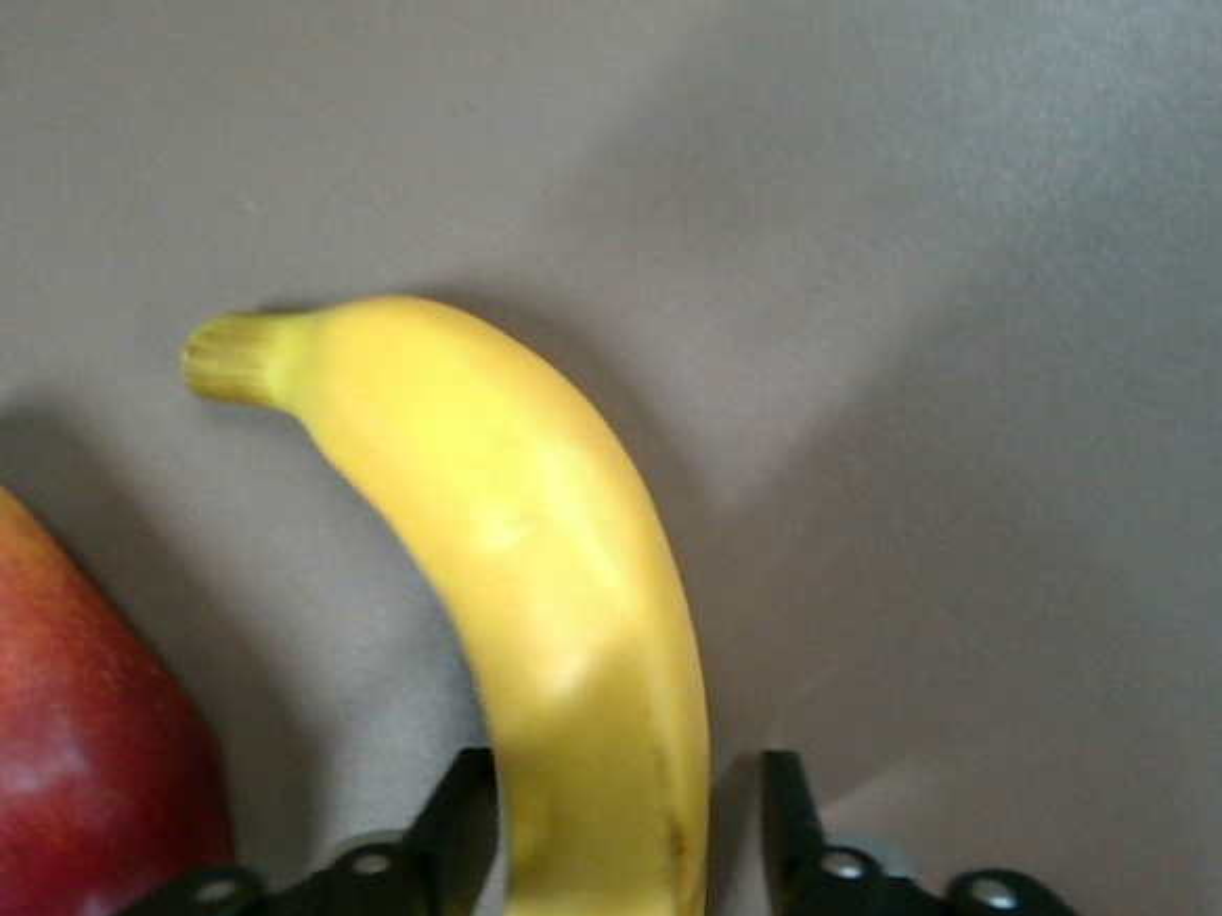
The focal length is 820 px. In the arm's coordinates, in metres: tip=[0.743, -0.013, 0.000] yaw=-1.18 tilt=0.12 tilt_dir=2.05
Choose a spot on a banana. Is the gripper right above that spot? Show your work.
Banana: at (550, 629)
Spot straight below the gripper: (626, 819)
Gap right in the image ≈ -0.004 m
Gap up in the image ≈ 0.048 m
Image right, in the arm's axes = (cos(yaw), sin(yaw)) = (cos(-1.18), sin(-1.18)) = (0.381, -0.925)
Image up, in the arm's axes = (-sin(yaw), cos(yaw)) = (0.925, 0.381)
Move = gap right × image right + gap up × image up = -0.004 × (0.381, -0.925) + 0.048 × (0.925, 0.381) = (0.043, 0.022) m
Goal = tip + move = (0.743, -0.013) + (0.043, 0.022) = (0.786, 0.009) m
Length of the move = √(0.043² + 0.022²) = 0.048 m
Lined up (within 0.02 m)? 0.048 ≥ 0.02, so no
